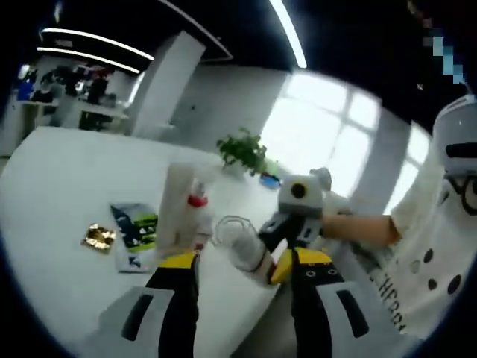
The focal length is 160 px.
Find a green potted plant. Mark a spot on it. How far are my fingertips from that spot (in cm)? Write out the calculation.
Where the fingertips would meet: pixel (238, 239), depth ≈ 12.4 cm
Green potted plant: pixel (242, 151), depth ≈ 103.9 cm
Ahead = object depth − fingertip depth = 103.9 − 12.4 = 91.5 cm
Right of the fingertips ≈ 0.7 cm
Down from the fingertips ≈ -23.3 cm
Total distance = √(ahead² + right² + down²) = √(91.5² + 0.7² + (-23.3)²) = 94.4 cm
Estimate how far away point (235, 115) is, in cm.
282.8
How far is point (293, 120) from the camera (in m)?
2.406
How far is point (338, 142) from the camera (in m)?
2.094
